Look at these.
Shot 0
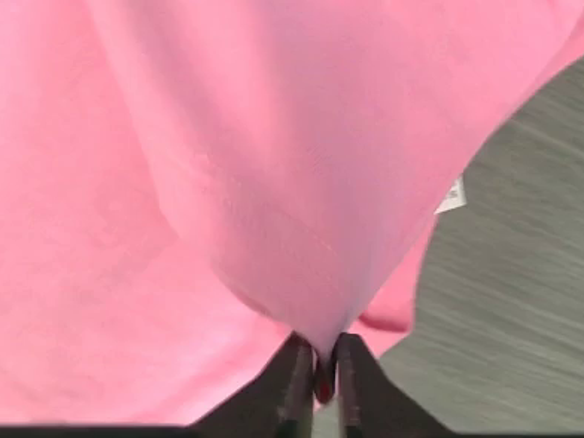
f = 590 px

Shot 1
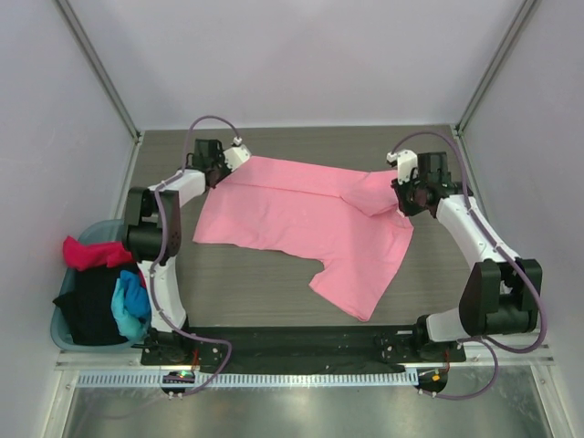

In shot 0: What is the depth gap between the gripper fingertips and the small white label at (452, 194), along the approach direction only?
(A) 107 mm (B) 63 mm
A
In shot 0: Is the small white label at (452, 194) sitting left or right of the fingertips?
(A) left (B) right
B
